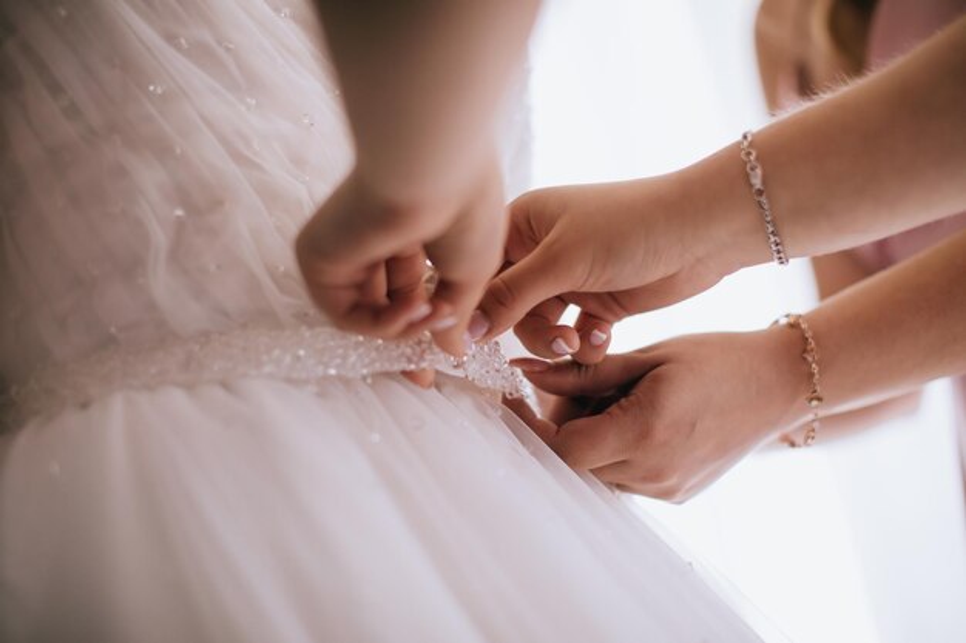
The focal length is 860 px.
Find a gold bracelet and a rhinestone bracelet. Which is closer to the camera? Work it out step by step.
Gold bracelet: at (814, 375), depth ≈ 39.9 cm
Rhinestone bracelet: at (761, 198), depth ≈ 34.8 cm
Depths: 34.8 < 39.9
Closer: rhinestone bracelet
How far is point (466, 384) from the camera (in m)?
0.32
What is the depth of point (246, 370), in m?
0.27
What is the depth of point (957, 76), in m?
0.31
